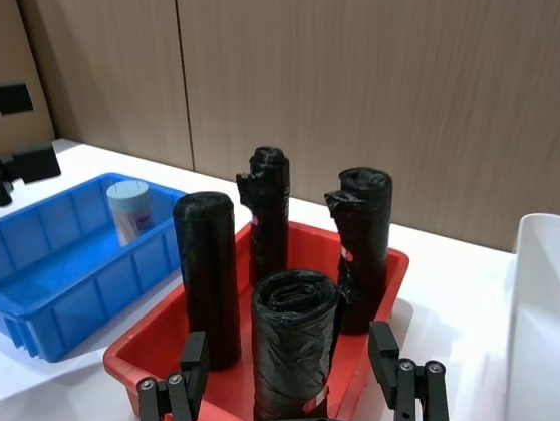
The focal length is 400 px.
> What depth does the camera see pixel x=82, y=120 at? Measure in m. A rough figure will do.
0.83 m
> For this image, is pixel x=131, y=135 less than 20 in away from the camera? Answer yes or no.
No
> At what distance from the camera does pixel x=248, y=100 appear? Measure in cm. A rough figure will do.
62 cm
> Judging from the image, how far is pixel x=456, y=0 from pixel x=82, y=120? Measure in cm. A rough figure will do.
73 cm
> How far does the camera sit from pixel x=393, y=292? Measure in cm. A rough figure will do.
35 cm
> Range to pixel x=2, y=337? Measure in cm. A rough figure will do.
38 cm
